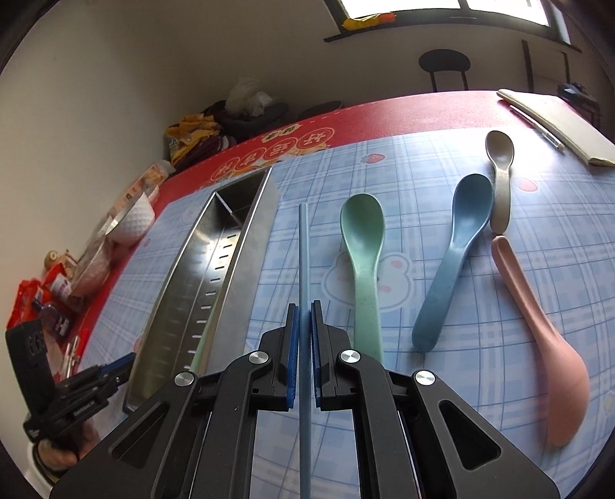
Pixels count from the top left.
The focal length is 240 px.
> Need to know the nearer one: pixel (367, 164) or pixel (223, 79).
pixel (367, 164)
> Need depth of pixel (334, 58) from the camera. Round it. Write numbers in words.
eighty-three centimetres
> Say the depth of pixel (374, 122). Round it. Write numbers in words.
thirty-four centimetres
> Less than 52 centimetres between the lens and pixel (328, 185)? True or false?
true
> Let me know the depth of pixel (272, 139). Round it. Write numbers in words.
forty-seven centimetres
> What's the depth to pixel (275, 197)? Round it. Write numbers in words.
twenty-seven centimetres
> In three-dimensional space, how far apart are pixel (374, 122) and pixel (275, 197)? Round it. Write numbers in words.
twenty-two centimetres
